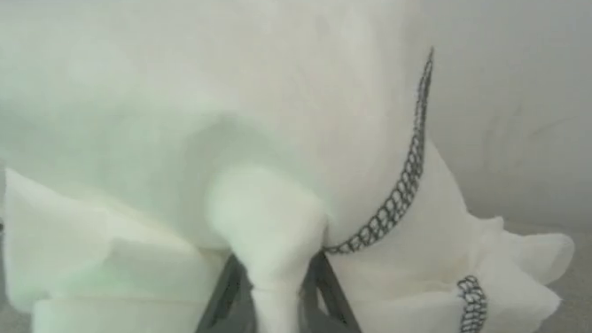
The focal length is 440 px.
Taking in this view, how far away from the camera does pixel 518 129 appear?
324mm

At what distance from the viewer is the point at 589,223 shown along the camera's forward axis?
1.230 ft

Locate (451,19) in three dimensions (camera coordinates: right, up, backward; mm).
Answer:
(96, 92, -276)

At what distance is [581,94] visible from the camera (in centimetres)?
28.8

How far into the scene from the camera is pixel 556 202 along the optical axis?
0.37m

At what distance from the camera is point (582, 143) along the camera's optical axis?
316 millimetres

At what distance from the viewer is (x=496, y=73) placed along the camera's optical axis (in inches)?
11.66

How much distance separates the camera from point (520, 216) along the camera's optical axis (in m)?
0.39

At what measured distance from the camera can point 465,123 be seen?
334mm

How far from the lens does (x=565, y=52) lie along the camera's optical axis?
27.0 centimetres
